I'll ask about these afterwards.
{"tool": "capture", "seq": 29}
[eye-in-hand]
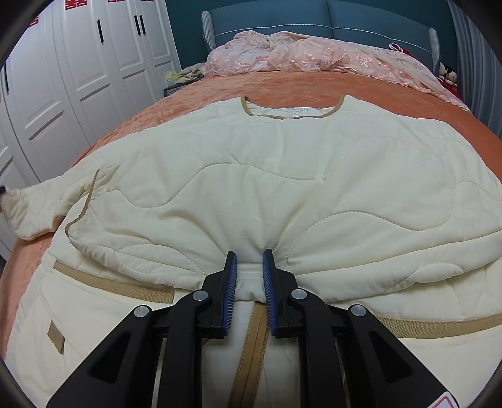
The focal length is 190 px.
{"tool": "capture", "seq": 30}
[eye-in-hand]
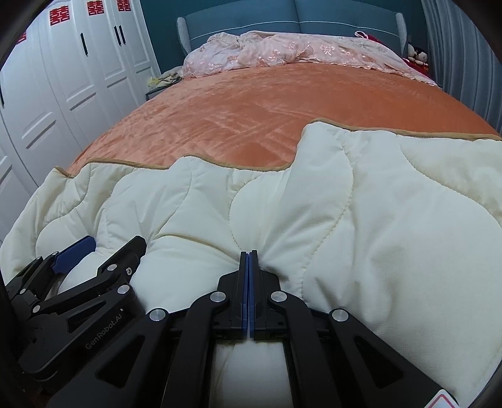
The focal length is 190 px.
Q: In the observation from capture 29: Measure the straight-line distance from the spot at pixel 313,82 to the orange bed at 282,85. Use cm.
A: approximately 11.5 centimetres
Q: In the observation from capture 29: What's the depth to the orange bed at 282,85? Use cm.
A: approximately 48.6 centimetres
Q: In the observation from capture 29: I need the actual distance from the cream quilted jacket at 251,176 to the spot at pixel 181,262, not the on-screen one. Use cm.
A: approximately 7.2 centimetres
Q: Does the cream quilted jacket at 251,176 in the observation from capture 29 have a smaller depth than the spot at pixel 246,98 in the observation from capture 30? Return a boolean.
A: true
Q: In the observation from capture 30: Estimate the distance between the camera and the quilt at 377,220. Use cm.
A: approximately 7.6 centimetres
